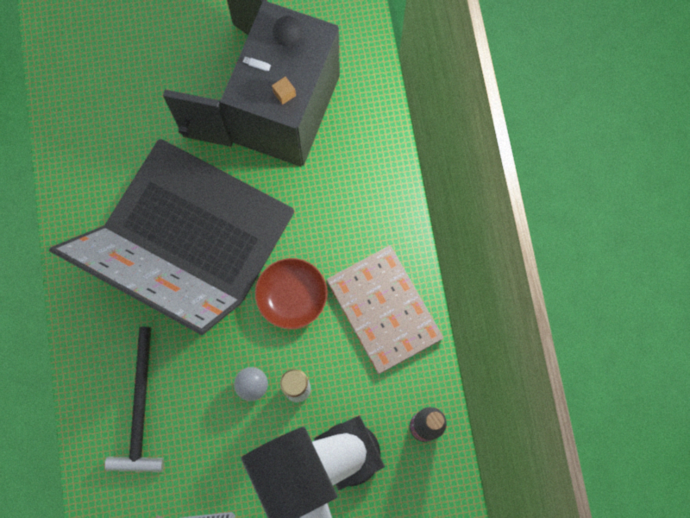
| depth at the bowl at 291,293 | 1.86 m |
| distance camera to the book at 385,309 | 1.83 m |
| camera depth of pixel 192,439 | 1.79 m |
